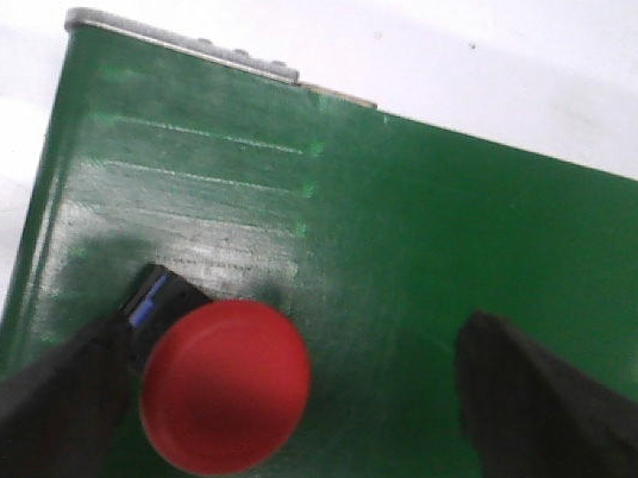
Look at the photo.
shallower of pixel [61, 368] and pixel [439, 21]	pixel [61, 368]
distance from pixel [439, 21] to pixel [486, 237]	0.134 metres
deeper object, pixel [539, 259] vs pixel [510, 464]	pixel [539, 259]
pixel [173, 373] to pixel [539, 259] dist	0.160 metres
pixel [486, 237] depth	0.236 metres
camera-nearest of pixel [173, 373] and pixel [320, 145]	pixel [173, 373]
